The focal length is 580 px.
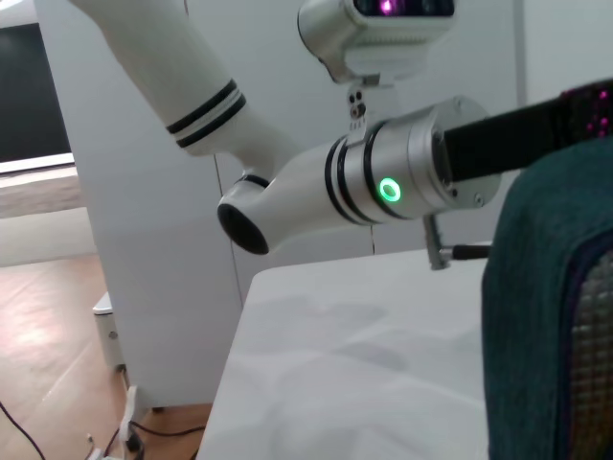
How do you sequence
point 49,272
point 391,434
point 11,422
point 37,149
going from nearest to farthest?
1. point 391,434
2. point 11,422
3. point 49,272
4. point 37,149

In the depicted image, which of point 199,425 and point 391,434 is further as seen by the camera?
point 199,425

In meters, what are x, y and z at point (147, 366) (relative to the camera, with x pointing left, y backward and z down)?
(0.454, -1.606, 0.370)

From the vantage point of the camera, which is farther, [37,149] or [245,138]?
[37,149]

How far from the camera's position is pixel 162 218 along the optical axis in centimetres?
148.1

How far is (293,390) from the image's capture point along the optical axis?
426 mm

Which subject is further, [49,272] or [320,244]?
[49,272]

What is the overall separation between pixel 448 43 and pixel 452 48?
0.044 feet

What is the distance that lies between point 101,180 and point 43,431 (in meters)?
0.733

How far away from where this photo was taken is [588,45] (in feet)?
3.171

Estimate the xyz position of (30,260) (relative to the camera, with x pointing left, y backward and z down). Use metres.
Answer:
(1.453, -3.008, 0.144)

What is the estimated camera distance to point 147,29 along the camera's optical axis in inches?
14.90

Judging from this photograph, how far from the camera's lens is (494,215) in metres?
1.382

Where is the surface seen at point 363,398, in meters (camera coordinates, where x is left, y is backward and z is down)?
(-0.035, -0.406, 0.116)

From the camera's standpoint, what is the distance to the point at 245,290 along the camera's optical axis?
1511mm

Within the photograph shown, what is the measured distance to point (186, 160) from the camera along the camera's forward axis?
143.3cm

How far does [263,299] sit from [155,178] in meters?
0.944

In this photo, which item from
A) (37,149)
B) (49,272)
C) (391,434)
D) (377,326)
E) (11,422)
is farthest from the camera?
(37,149)

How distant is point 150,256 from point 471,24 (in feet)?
3.128

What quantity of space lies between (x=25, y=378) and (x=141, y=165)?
951 millimetres

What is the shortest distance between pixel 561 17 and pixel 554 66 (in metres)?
0.094

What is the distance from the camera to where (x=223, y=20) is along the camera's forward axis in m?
1.320

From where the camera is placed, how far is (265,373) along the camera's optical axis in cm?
45.5
